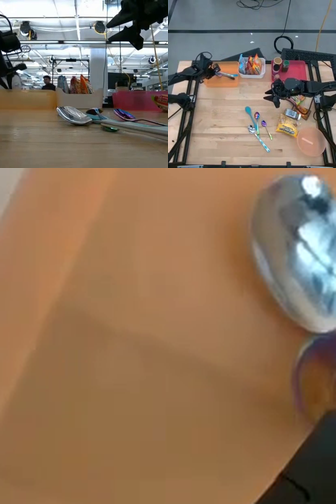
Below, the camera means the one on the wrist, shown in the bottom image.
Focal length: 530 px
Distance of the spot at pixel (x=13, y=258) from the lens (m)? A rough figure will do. About 0.15 m.
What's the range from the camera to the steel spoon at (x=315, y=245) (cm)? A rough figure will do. Maybe 14 cm.
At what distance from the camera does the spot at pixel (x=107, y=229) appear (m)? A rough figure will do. Roughly 0.15 m.
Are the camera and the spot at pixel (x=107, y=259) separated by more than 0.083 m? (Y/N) Y
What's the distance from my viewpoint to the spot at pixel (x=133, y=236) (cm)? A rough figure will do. Around 15 cm.
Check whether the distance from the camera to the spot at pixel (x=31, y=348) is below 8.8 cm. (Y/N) N
